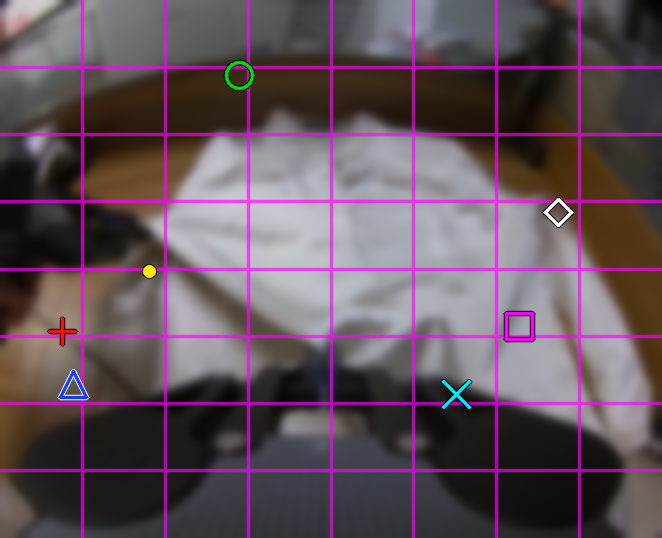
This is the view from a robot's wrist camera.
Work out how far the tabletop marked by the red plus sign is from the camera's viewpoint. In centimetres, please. About 24.0 cm.
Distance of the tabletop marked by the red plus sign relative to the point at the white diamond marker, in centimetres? About 66.2 cm.
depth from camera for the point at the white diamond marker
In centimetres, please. About 35.0 cm.
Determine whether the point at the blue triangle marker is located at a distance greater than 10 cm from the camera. Yes.
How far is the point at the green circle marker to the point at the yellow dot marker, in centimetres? About 34.1 cm.
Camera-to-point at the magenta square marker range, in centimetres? About 27.5 cm.
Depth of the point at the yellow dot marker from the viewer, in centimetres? About 30.3 cm.
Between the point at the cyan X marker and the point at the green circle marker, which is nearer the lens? The point at the cyan X marker.
